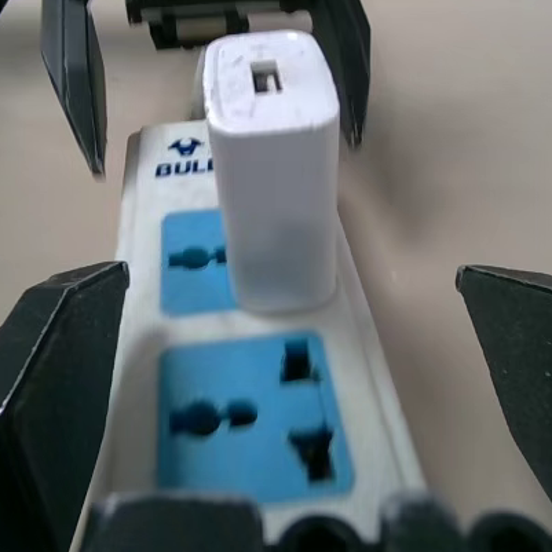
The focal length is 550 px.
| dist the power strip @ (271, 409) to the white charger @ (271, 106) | 5.4 centimeters |
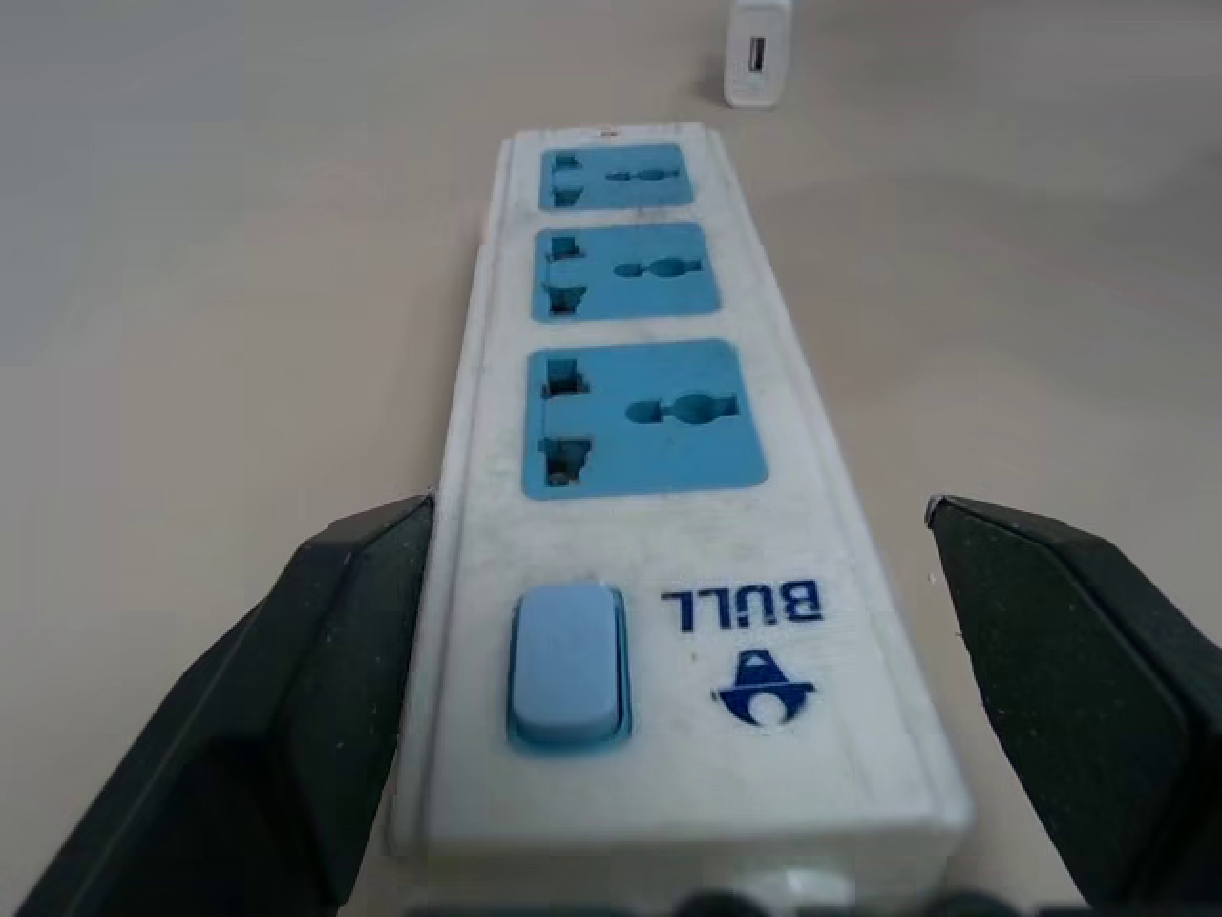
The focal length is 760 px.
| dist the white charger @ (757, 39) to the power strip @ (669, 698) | 24.5 centimeters |
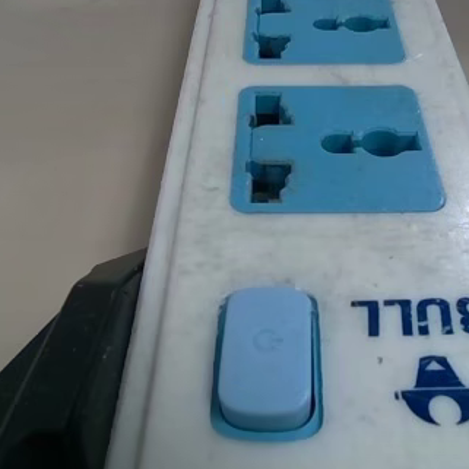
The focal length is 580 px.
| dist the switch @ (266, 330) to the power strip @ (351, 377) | 1.1 centimeters |
